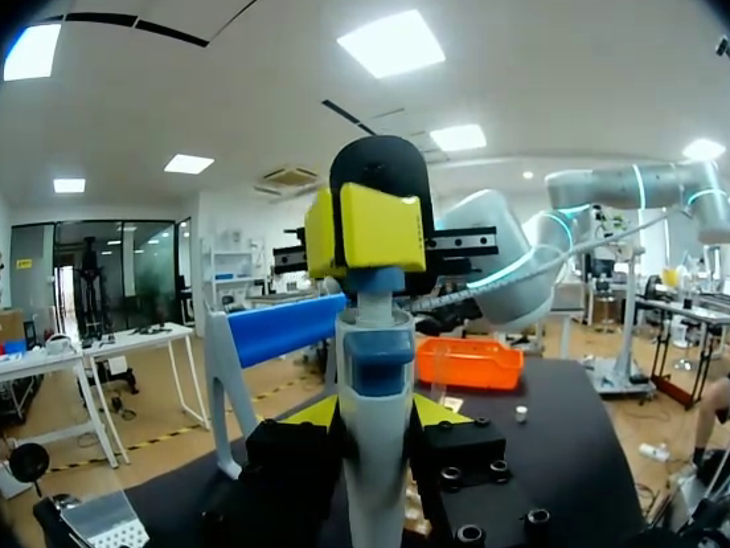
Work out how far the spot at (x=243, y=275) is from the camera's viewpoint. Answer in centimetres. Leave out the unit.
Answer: 482.5
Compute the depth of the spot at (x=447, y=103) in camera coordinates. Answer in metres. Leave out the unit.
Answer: 2.324
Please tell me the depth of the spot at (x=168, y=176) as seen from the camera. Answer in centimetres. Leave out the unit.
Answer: 333.7
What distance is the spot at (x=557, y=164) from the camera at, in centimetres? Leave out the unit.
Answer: 326.3
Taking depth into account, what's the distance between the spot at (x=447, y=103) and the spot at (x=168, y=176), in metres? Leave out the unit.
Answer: 3.929
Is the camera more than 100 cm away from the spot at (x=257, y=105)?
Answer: yep
